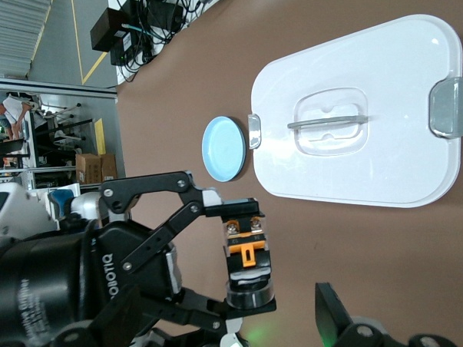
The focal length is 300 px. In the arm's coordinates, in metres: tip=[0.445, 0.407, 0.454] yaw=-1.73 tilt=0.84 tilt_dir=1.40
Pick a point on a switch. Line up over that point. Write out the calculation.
Switch: at (246, 260)
Where the gripper would land: (450, 195)
Error right in the image ≈ -0.020 m
Error up in the image ≈ 0.002 m
Image right, in the arm's axes = (cos(yaw), sin(yaw)) = (cos(-1.73), sin(-1.73)) = (-0.159, -0.987)
Image up, in the arm's axes = (-sin(yaw), cos(yaw)) = (0.987, -0.159)
Move = error right * image right + error up * image up = -0.020 * (-0.159, -0.987) + 0.002 * (0.987, -0.159) = (0.005, 0.019) m
Target = tip + move = (0.445, 0.407) + (0.005, 0.019) = (0.450, 0.426) m
Length of the move = sqrt(0.005^2 + 0.019^2) = 0.01965 m
Lined up before the move (within 0.02 m)? 0.01965 < 0.02, so yes
